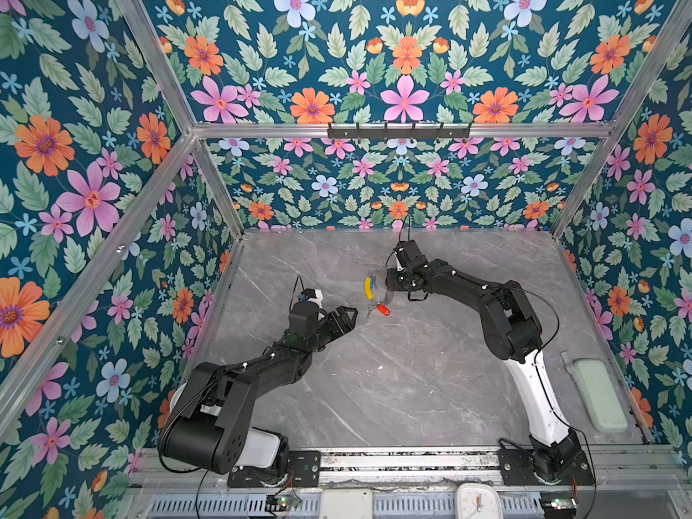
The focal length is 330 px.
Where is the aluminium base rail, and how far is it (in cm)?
(338, 469), 76.7 cm
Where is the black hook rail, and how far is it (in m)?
(413, 133), 0.934 m
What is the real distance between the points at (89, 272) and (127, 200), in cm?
20.1
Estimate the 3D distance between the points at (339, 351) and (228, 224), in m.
0.64
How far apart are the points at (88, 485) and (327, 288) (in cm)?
67.2
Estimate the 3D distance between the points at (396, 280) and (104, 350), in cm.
68.8
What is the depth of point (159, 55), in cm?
79.3
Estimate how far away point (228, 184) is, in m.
1.11
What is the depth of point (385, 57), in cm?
81.2
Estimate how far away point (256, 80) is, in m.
0.86
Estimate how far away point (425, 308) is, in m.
1.02
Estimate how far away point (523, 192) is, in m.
1.15
